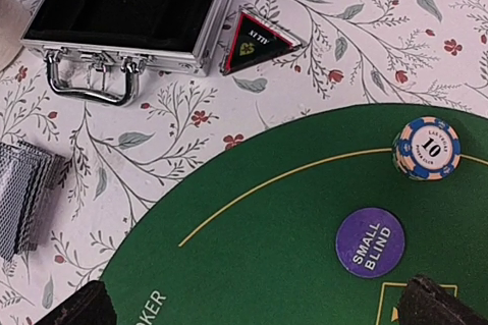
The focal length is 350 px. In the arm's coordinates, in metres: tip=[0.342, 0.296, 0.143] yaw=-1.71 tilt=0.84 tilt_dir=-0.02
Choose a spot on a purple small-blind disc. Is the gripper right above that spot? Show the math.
Purple small-blind disc: pixel (370, 239)
Where the gripper would land: (283, 277)
Gap right in the image ~ 0.059 m
Gap up in the image ~ 0.021 m
Image right, in the arm's axes = (cos(yaw), sin(yaw)) = (cos(-1.71), sin(-1.71)) = (-0.139, -0.990)
Image up, in the arm's axes = (-sin(yaw), cos(yaw)) = (0.990, -0.139)
Move = gap right * image right + gap up * image up = 0.059 * (-0.139, -0.990) + 0.021 * (0.990, -0.139) = (0.013, -0.061) m
Goal = tip + move = (0.342, 0.296) + (0.013, -0.061) = (0.355, 0.235) m
Length of the move = sqrt(0.013**2 + (-0.061)**2) = 0.062 m
Lined up (within 0.02 m)? 0.062 >= 0.02, so no
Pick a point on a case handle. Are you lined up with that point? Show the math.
Case handle: pixel (92, 77)
Where the gripper would land: (283, 277)
Gap right in the image ~ -0.167 m
Gap up in the image ~ 0.166 m
Image right, in the arm's axes = (cos(yaw), sin(yaw)) = (cos(-1.71), sin(-1.71)) = (-0.139, -0.990)
Image up, in the arm's axes = (-sin(yaw), cos(yaw)) = (0.990, -0.139)
Move = gap right * image right + gap up * image up = -0.167 * (-0.139, -0.990) + 0.166 * (0.990, -0.139) = (0.188, 0.142) m
Goal = tip + move = (0.342, 0.296) + (0.188, 0.142) = (0.530, 0.438) m
Length of the move = sqrt(0.188**2 + 0.142**2) = 0.236 m
Lined up (within 0.02 m)? 0.236 >= 0.02, so no
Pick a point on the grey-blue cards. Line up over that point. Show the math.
Grey-blue cards: pixel (16, 197)
Where the gripper would land: (283, 277)
Gap right in the image ~ -0.214 m
Gap up in the image ~ 0.051 m
Image right, in the arm's axes = (cos(yaw), sin(yaw)) = (cos(-1.71), sin(-1.71)) = (-0.139, -0.990)
Image up, in the arm's axes = (-sin(yaw), cos(yaw)) = (0.990, -0.139)
Move = gap right * image right + gap up * image up = -0.214 * (-0.139, -0.990) + 0.051 * (0.990, -0.139) = (0.080, 0.205) m
Goal = tip + move = (0.342, 0.296) + (0.080, 0.205) = (0.422, 0.501) m
Length of the move = sqrt(0.080**2 + 0.205**2) = 0.220 m
Lined up before the move (within 0.02 m)? 0.220 >= 0.02, so no
